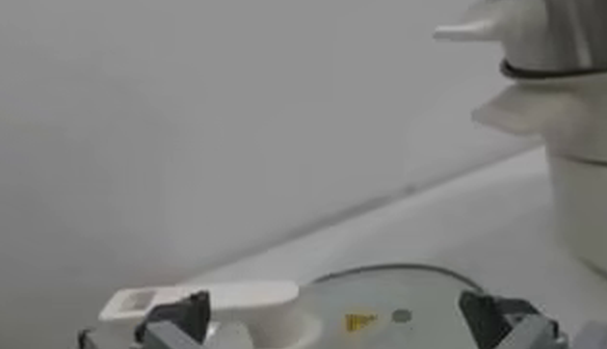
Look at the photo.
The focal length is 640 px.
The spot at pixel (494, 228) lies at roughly 0.558 metres from the camera.
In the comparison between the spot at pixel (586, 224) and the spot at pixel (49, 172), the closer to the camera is the spot at pixel (586, 224).
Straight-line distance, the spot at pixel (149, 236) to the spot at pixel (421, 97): 0.365 metres.
